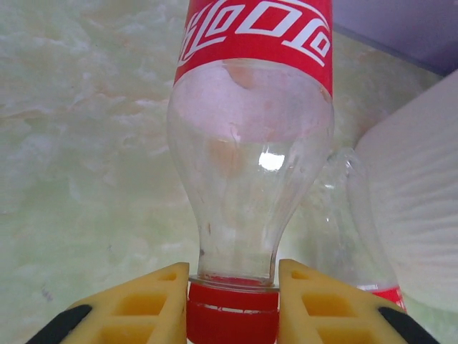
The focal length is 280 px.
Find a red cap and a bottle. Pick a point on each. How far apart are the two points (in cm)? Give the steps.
Red cap: at (222, 315), depth ≈ 7.3 cm
Bottle: at (250, 112), depth ≈ 8.1 cm
Gap across the image ≈ 5.5 cm
Depth gap = 8.1 − 7.3 = 0.8 cm
Total distance = √(gap across the image² + depth gap²) = √(5.5² + 0.8²) = 5.6 cm
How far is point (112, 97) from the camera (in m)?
0.24
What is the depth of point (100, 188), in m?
0.21
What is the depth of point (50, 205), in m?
0.20
